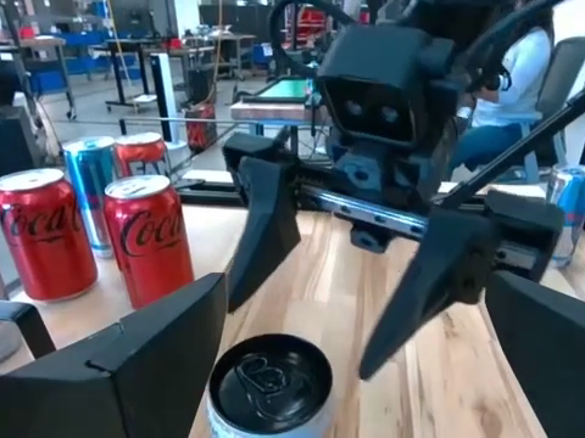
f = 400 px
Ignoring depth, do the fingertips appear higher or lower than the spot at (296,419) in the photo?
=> higher
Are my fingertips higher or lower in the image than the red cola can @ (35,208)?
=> lower
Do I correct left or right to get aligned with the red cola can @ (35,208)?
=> left
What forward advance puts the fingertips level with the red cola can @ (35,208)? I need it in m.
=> 0.23
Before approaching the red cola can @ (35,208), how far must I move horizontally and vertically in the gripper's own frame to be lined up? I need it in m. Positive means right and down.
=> -0.27, 0.05
